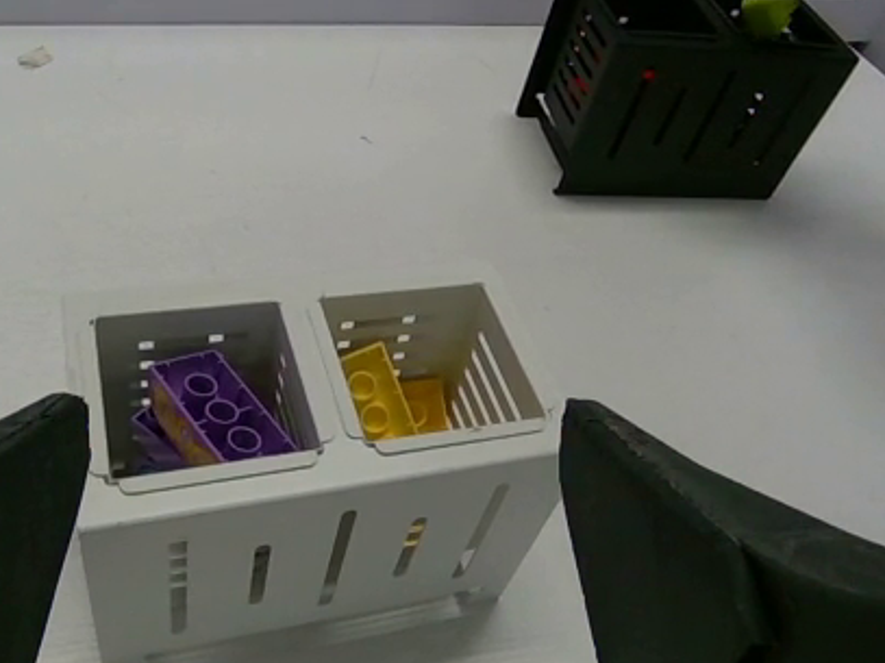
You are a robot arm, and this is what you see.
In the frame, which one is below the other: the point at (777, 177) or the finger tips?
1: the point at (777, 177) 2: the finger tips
2: the finger tips
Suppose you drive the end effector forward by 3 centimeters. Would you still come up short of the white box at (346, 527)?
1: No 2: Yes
2: Yes
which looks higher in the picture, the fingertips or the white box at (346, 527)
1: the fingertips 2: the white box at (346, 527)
1: the fingertips
